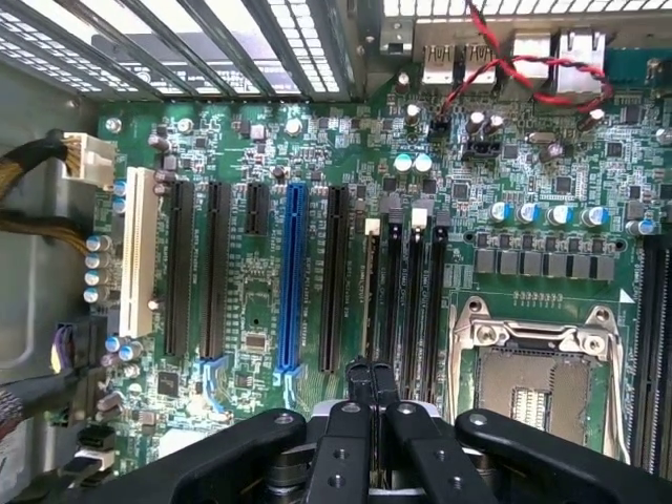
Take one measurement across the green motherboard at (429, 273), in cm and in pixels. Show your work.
Real size ≈ 23.8 cm
Opposite edges: (155, 282), (641, 267)
Size in the image = √((641 − 155)² + (282 − 267)²) = 486 px
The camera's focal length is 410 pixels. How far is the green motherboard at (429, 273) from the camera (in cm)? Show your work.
Depth = focal length × real size / size in the image = 410 × 23.8 / 486 = 20.1 cm
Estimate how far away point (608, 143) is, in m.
0.186
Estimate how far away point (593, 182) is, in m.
0.188
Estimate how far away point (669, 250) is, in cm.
18.2
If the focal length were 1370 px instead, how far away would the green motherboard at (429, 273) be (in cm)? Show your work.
Depth = focal length × real size / size in the image = 1370 × 23.8 / 486 = 67.1 cm
